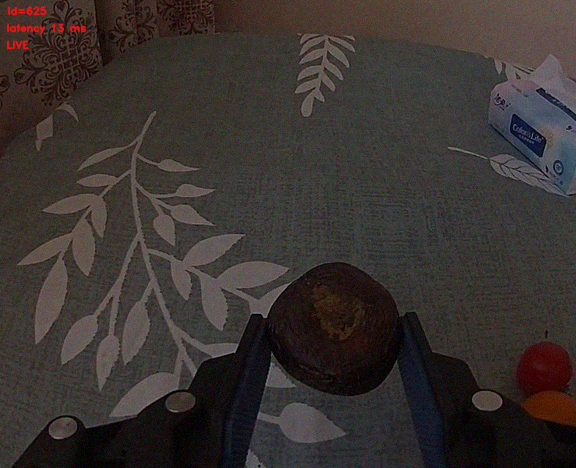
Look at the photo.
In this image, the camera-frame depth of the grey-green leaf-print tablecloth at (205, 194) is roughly 26.7 cm.
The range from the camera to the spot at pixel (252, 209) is 25.8 cm.
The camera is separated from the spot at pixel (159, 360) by 18.3 cm.
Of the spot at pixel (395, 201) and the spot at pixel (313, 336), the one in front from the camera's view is the spot at pixel (313, 336).
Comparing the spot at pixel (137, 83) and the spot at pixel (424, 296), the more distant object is the spot at pixel (137, 83).
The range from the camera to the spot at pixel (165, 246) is 23.5 cm.
